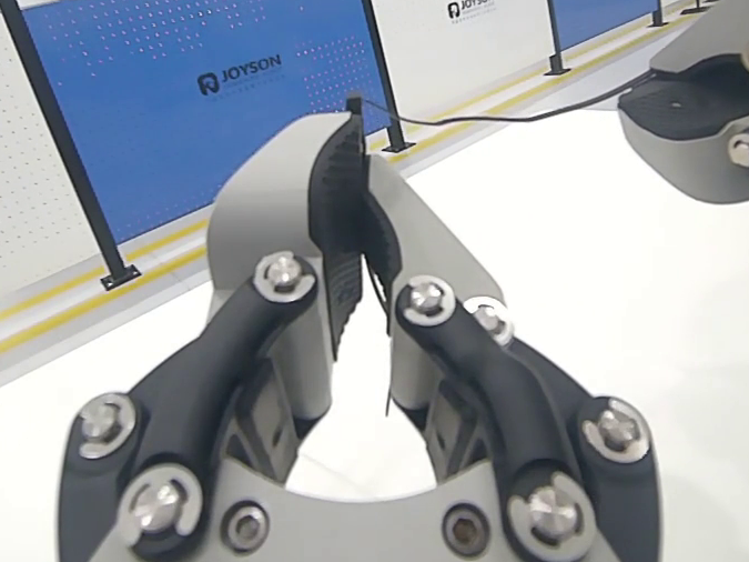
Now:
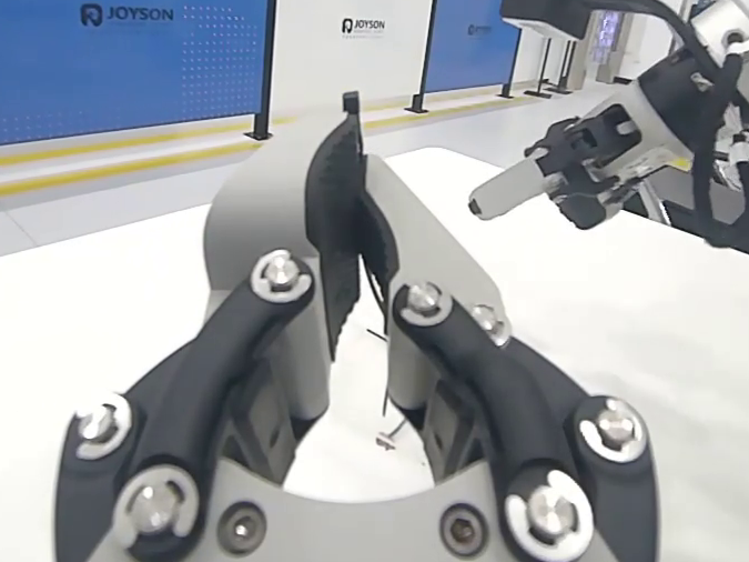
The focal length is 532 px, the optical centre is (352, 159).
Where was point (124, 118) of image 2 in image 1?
hidden
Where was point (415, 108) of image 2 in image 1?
[556, 70]
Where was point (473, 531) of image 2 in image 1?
on the gripper
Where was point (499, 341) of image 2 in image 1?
on the gripper
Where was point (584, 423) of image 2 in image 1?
on the gripper
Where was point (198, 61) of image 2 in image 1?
[316, 95]
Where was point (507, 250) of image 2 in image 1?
[639, 222]
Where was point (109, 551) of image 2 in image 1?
on the gripper
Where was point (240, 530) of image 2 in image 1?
on the gripper
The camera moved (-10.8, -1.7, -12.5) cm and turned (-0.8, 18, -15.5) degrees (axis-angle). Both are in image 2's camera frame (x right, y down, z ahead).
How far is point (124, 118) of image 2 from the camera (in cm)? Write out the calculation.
In image 1: hidden, so can't triangulate
Depth by eye ≈ 225.2 cm
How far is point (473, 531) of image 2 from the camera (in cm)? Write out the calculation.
In image 1: it moves with the camera, so can't triangulate
Depth by eye ≈ 6.5 cm
